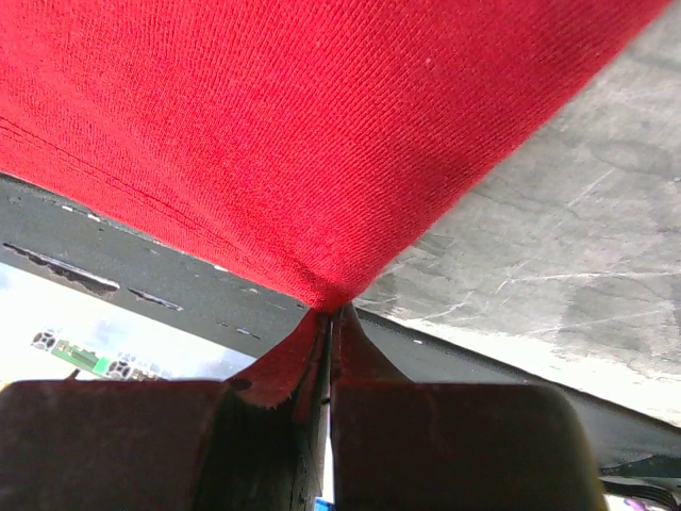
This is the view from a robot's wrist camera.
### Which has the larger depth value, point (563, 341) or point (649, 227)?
point (563, 341)

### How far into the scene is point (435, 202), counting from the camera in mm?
82

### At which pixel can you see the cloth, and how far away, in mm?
(320, 128), 73 millimetres

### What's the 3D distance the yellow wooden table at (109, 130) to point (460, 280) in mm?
no yellow wooden table in view

